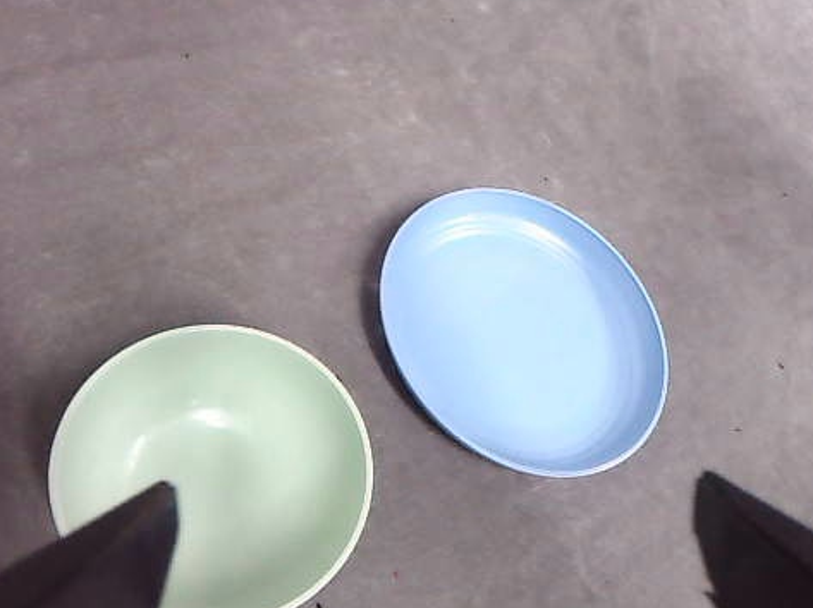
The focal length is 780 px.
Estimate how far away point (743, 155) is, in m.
0.708
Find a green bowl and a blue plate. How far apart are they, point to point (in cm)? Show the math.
Green bowl: at (226, 413), depth: about 40.2 cm
Blue plate: at (523, 332), depth: about 50.6 cm
Difference across the image: about 16.9 cm
Depth difference = 50.6 - 40.2 = 10.4 cm
Total distance = sqrt(difference across the image^2 + depth difference^2) = sqrt(16.9^2 + 10.4^2) = 19.8 cm
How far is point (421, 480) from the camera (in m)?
0.435
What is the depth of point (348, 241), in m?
0.493
